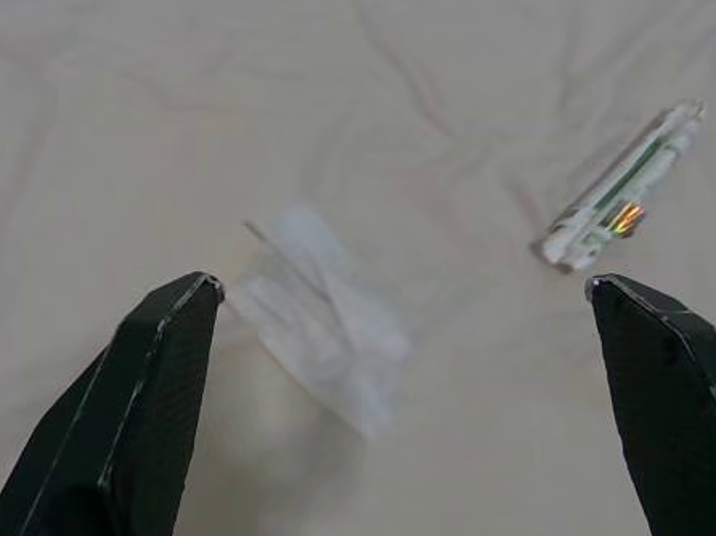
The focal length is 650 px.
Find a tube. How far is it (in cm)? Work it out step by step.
Position in the image: (623, 185)
Edge pixels: (607, 167), (645, 204)
Size in the image = sqrt((645 - 607)^2 + (204 - 167)^2) = 53 px
True size ≈ 3.1 cm
Depth = focal length * true size / size in the image = 650 * 3.1 / 53 = 38.0 cm
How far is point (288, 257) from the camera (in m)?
0.359
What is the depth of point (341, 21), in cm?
45.0
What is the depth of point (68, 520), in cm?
6.5
